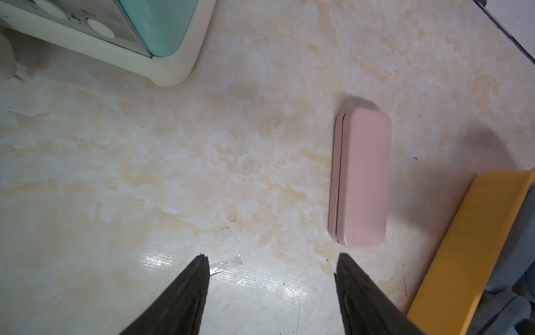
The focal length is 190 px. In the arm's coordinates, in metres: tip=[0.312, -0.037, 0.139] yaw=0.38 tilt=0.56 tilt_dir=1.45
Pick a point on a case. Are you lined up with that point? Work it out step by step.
Case: at (360, 176)
Spot straight below the gripper: (237, 211)
Error right in the image ≈ 0.141 m
Error up in the image ≈ 0.036 m
Image right, in the arm's axes = (cos(yaw), sin(yaw)) = (cos(0.38), sin(0.38)) = (0.929, 0.371)
Image up, in the arm's axes = (-sin(yaw), cos(yaw)) = (-0.371, 0.929)
Move = error right × image right + error up × image up = 0.141 × (0.929, 0.371) + 0.036 × (-0.371, 0.929) = (0.118, 0.086) m
Goal = tip + move = (0.312, -0.037) + (0.118, 0.086) = (0.430, 0.049) m
Length of the move = √(0.118² + 0.086²) = 0.146 m
Lined up (within 0.02 m)? 0.146 ≥ 0.02, so no
